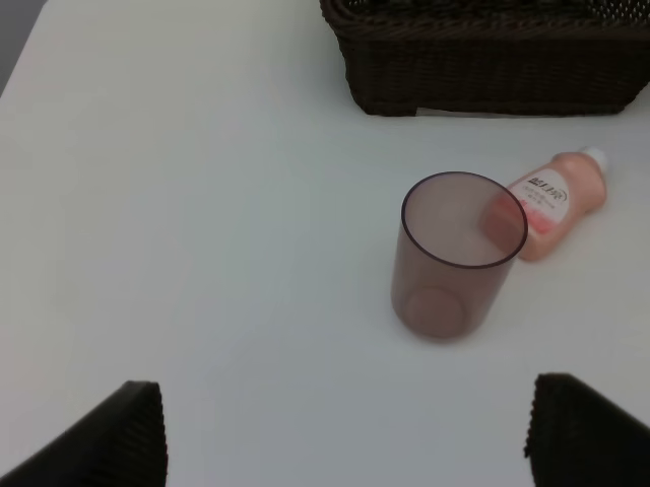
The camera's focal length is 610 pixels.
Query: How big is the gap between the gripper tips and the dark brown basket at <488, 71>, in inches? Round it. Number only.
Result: 16
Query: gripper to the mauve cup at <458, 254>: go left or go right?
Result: right
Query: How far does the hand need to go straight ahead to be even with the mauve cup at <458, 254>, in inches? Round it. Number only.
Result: 10
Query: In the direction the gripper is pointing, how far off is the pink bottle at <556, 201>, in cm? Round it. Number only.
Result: 30
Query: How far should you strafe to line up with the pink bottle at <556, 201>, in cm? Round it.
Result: 15 to the right
